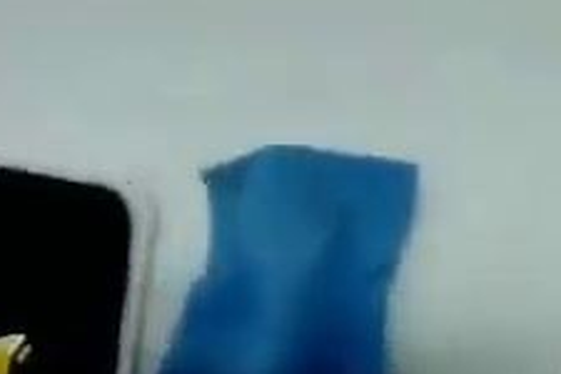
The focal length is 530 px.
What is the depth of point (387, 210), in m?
0.172
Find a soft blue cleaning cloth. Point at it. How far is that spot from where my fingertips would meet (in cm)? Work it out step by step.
Where the fingertips would meet: at (320, 331), depth ≈ 12.8 cm
Soft blue cleaning cloth: at (273, 365), depth ≈ 15.5 cm
Ahead = object depth − fingertip depth = 15.5 − 12.8 = 2.7 cm
Right of the fingertips ≈ -1.2 cm
Down from the fingertips ≈ 2.4 cm
Distance = √(ahead² + right² + down²) = √(2.7² + (-1.2)² + 2.4²) = 3.8 cm
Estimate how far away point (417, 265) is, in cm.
18.0
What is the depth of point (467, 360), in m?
0.167
